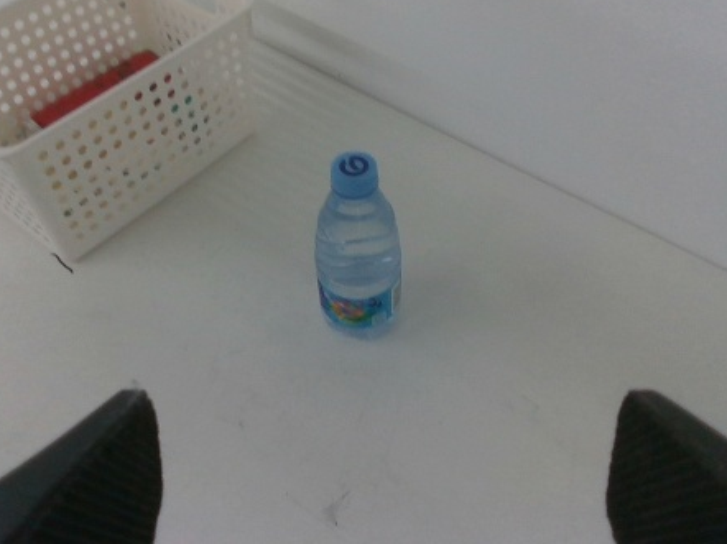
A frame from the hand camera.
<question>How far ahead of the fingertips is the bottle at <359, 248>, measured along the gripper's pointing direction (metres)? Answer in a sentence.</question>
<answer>Only counting the approach direction, the bottle at <359, 248> is forward of the fingertip plane by 0.373 m.</answer>
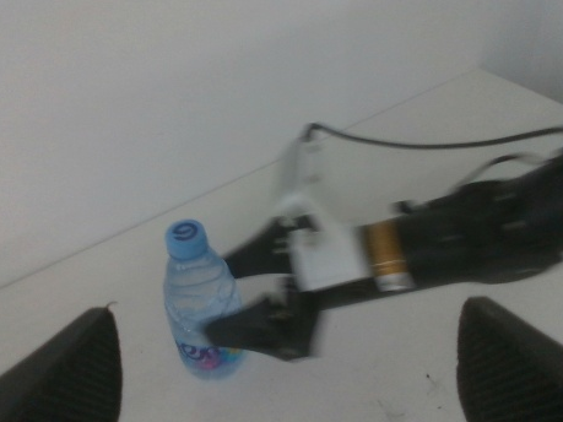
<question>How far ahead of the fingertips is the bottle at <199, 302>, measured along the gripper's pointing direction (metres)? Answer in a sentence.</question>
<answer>Only counting the approach direction, the bottle at <199, 302> is forward of the fingertip plane by 0.277 m.</answer>
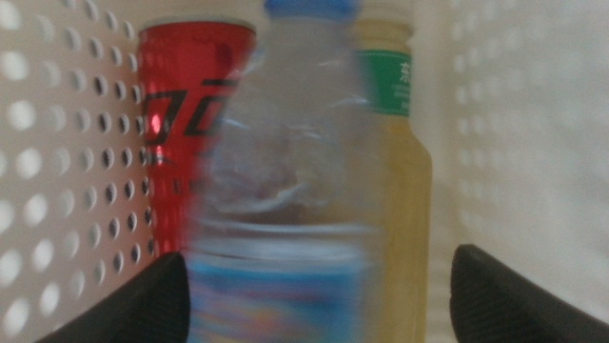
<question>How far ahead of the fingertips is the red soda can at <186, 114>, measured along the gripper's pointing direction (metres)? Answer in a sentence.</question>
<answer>Only counting the approach direction, the red soda can at <186, 114> is forward of the fingertip plane by 0.098 m.</answer>
